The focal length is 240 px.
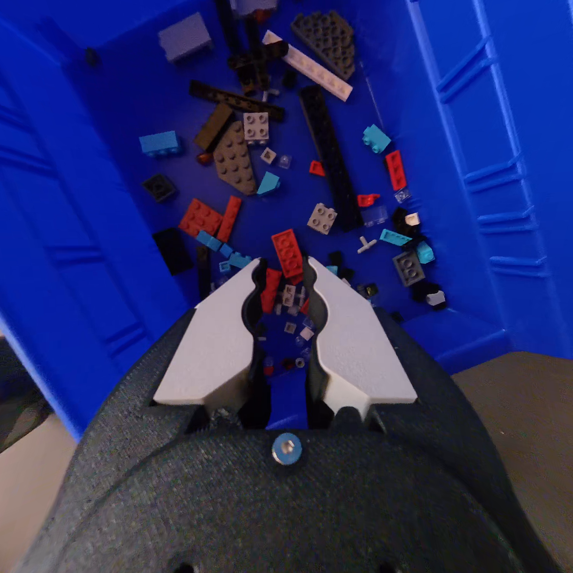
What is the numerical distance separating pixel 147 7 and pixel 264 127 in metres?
0.10

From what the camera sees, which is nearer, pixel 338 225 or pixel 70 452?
pixel 338 225

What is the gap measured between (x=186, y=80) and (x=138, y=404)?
0.20 meters

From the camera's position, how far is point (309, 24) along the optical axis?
0.503ft

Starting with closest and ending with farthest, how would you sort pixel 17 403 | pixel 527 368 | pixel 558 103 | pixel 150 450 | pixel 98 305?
pixel 150 450 → pixel 558 103 → pixel 98 305 → pixel 17 403 → pixel 527 368

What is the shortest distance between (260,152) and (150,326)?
13.5 centimetres

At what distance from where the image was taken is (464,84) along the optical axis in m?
0.11

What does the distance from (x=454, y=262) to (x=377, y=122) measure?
109mm

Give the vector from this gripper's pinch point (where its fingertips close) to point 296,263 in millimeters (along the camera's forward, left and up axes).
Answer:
(20, -7, 0)

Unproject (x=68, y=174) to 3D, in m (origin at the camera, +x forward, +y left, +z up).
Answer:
(0.130, 0.118, 0.060)

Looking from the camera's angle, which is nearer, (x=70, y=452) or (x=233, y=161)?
(x=233, y=161)

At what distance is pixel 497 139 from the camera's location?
10.5cm

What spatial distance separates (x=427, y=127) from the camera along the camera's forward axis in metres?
0.13

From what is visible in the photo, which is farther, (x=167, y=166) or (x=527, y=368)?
(x=527, y=368)

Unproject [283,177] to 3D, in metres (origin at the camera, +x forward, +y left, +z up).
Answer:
(0.171, 0.002, 0.078)

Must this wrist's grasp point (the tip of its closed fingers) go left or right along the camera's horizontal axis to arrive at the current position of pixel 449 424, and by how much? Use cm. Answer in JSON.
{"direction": "right", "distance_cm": 3.9}

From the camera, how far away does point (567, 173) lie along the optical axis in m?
0.09

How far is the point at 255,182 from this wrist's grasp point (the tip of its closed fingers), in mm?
63

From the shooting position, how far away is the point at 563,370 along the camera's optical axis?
0.20 m

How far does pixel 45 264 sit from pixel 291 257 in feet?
0.42

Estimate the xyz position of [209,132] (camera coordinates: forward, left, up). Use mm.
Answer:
(160, 51, 102)

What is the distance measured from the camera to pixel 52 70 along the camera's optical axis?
14.9 cm

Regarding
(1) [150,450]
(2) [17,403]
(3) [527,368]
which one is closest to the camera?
(1) [150,450]

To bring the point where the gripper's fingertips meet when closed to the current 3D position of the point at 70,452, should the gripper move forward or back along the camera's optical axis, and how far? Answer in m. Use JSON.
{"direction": "forward", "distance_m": 0.052}

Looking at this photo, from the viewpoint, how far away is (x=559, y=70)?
79mm

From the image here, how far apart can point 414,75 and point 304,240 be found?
10.8cm

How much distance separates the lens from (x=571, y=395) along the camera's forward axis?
0.20 m
